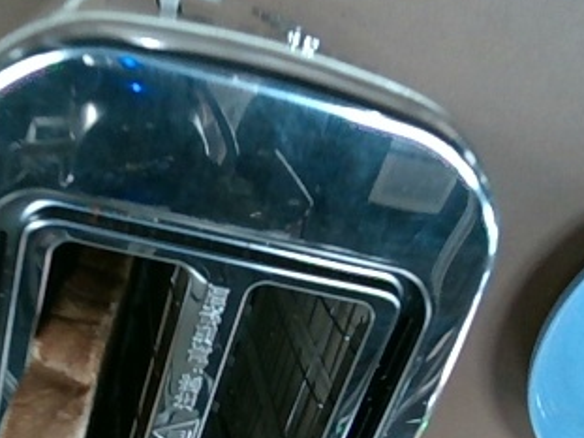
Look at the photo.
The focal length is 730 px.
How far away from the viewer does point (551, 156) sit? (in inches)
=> 15.8 in
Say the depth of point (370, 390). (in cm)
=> 21.1 cm
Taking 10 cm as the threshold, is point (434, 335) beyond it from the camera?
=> yes
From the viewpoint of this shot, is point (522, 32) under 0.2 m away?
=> no
